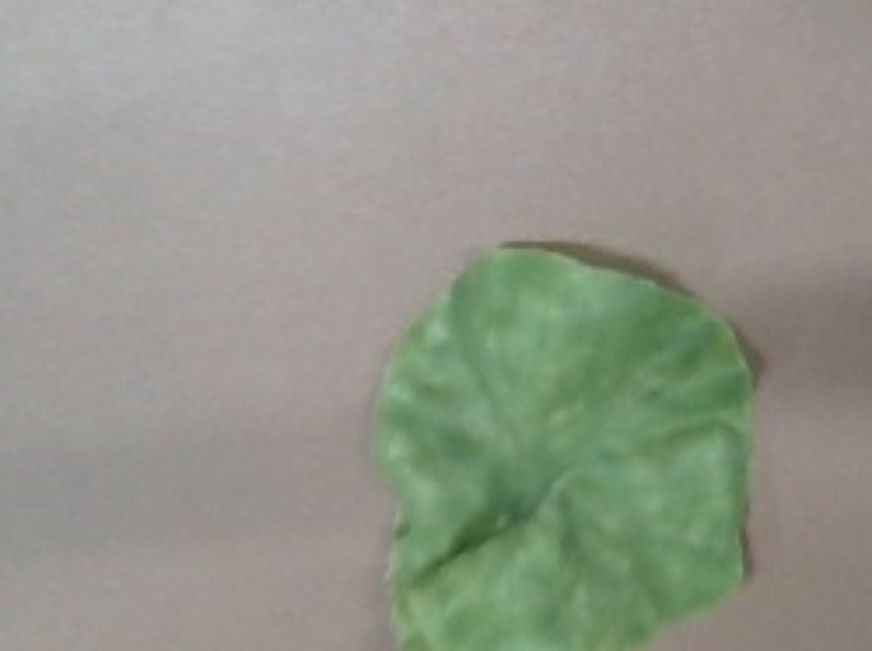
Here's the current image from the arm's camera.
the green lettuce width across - 4.6 in
